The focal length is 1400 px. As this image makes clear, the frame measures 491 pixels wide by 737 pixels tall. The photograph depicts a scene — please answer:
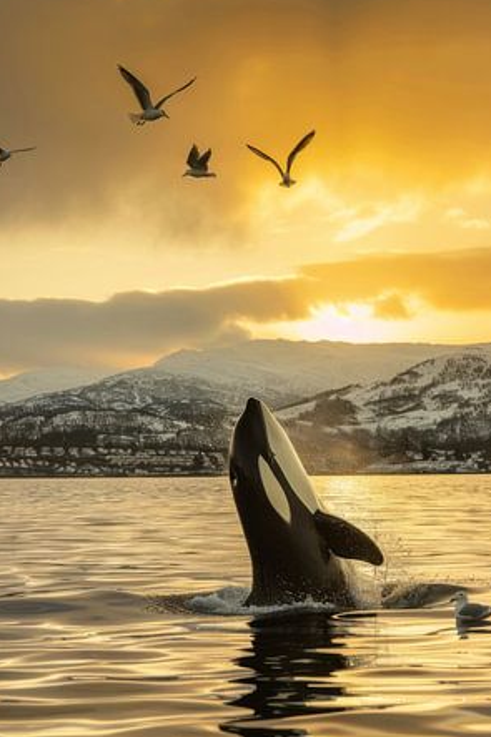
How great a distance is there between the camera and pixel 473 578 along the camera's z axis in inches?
1116

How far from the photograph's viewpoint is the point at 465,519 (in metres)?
61.1

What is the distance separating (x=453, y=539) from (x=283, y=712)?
31.5 metres

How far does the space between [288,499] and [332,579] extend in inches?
75.2

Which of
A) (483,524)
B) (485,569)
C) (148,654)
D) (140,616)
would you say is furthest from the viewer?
(483,524)

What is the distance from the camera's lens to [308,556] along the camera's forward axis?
20.9 m

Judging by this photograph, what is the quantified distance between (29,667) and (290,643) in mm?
3619

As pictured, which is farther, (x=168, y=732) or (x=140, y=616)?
(x=140, y=616)

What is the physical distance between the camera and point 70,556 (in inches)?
1456

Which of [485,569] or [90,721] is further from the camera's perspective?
[485,569]

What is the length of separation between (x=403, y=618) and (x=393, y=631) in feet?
5.84

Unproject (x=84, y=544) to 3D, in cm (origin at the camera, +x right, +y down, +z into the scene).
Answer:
(-491, 537, 4260)

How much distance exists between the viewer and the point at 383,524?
57.1m

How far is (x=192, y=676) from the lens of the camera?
51.4 feet

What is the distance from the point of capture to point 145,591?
2631 cm

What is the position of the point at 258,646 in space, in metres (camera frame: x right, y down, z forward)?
(0.17, 3.62, 18.19)

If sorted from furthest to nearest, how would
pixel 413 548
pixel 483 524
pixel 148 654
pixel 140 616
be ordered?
pixel 483 524 > pixel 413 548 > pixel 140 616 > pixel 148 654

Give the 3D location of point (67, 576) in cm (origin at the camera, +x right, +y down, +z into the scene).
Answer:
(-383, 447, 3005)

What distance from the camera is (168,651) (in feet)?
58.5

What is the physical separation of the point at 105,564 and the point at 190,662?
16927 mm

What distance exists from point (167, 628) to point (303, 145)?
1179 inches

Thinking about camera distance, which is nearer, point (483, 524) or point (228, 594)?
point (228, 594)

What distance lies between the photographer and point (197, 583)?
27986 mm
